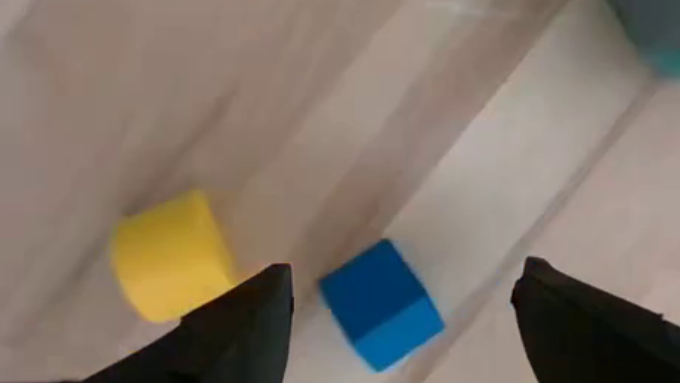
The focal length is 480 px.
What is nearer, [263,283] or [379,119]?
[263,283]

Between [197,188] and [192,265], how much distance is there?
0.097 feet

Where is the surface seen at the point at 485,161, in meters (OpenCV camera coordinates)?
(0.054, -0.011, 0.175)

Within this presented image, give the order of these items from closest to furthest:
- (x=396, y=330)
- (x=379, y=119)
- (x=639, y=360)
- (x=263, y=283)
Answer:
1. (x=639, y=360)
2. (x=263, y=283)
3. (x=396, y=330)
4. (x=379, y=119)

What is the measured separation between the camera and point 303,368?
0.17 m

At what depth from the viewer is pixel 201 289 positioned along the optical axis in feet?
0.50

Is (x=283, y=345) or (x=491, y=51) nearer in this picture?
(x=283, y=345)

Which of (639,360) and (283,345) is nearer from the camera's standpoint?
(639,360)

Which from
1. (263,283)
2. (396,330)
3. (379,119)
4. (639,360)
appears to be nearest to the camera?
(639,360)

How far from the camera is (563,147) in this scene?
0.583 ft

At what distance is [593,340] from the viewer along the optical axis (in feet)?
0.23

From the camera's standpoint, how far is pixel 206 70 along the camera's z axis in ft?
0.55

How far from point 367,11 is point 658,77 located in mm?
115

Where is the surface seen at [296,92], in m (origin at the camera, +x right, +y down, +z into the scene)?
(-0.015, -0.035, 0.169)

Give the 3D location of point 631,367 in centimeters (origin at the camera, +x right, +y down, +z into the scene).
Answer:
(4.0, 2.4, 6.3)

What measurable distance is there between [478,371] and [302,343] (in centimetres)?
6.7

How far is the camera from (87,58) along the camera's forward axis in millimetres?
163

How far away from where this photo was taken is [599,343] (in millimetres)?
70

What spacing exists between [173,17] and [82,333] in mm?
113

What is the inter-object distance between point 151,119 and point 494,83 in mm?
122

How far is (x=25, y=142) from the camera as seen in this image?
16.3cm

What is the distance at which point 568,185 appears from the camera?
0.586 ft

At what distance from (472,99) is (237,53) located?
85 mm
